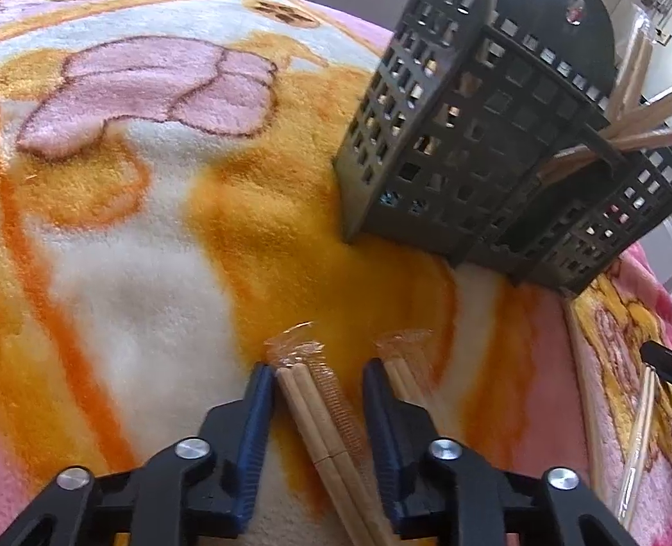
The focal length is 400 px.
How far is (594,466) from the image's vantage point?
0.152 m

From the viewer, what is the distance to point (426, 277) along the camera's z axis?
180 mm

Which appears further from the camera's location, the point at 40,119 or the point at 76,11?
the point at 76,11

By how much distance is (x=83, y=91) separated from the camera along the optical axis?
0.536ft

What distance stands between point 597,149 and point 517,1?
8.5 cm

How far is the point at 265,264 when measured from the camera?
0.145 meters

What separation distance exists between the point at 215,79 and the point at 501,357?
22.3 cm

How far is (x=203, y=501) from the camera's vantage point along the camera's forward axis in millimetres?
64

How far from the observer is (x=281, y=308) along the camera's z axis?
0.137 m

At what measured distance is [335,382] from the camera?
0.127m

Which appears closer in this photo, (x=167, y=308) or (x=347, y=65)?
(x=167, y=308)

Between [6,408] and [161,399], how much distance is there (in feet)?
0.157

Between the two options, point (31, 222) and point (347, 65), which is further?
point (347, 65)

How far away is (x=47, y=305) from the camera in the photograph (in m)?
0.099

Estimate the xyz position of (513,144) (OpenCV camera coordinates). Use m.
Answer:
(0.072, -0.051, 0.142)

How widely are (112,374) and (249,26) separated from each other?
0.326 m

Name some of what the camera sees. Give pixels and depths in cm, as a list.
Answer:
- grey utensil basket (471, 144): 14.2 cm

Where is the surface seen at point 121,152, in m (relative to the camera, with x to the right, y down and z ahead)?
(-0.093, -0.054, 0.149)
